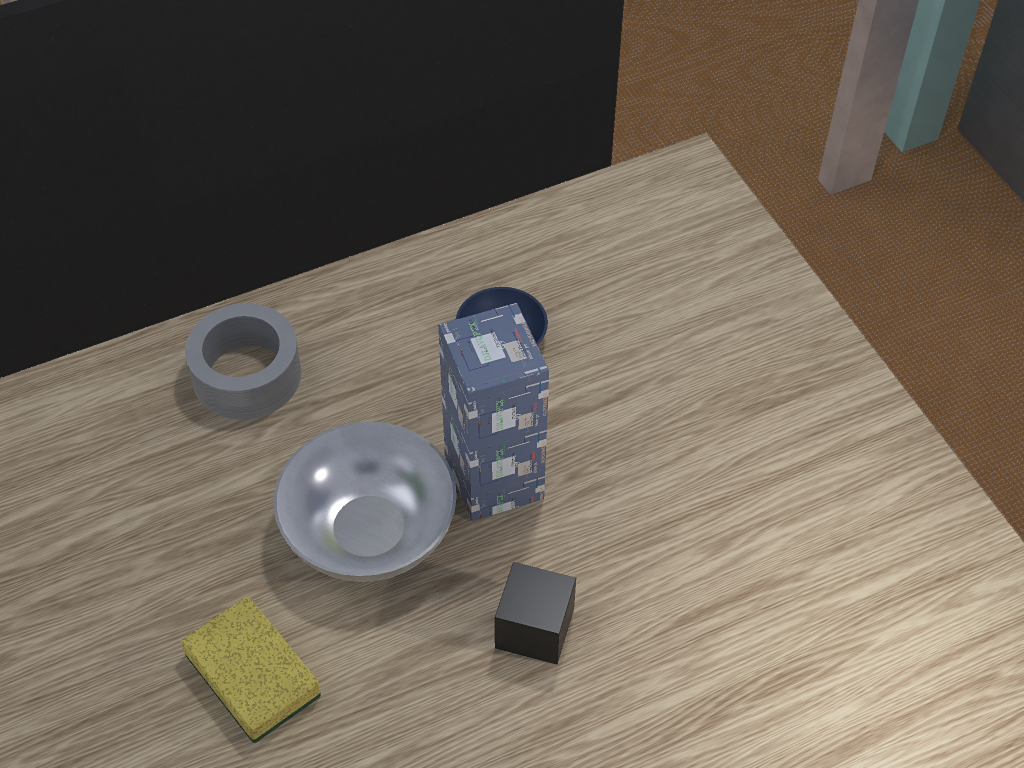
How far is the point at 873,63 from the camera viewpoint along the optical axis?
9.207 ft

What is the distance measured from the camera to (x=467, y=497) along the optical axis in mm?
1494

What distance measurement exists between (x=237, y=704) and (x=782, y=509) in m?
0.538

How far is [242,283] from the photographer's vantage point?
200.4 cm

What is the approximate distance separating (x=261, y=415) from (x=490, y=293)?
267 mm

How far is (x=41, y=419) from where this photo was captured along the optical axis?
1.577m

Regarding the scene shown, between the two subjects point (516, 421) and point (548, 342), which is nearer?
point (516, 421)

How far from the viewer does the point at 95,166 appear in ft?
5.759

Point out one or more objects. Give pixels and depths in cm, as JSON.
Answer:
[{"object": "box", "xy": [494, 410], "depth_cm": 137.8}, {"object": "cube", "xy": [535, 613], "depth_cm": 138.6}]

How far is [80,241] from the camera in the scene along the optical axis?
1.829 metres

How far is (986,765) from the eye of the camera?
1366 mm

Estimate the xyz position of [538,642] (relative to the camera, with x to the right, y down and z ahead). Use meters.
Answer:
(0.023, 0.226, 1.397)

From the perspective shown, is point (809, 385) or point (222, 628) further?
point (809, 385)

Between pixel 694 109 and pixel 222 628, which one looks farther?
pixel 694 109

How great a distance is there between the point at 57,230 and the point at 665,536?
2.585 ft

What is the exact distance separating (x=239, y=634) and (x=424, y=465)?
23.7 centimetres

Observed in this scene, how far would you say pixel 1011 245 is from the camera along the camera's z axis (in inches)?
117.70

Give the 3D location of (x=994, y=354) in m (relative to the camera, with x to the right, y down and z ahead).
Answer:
(0.856, -0.052, 2.835)
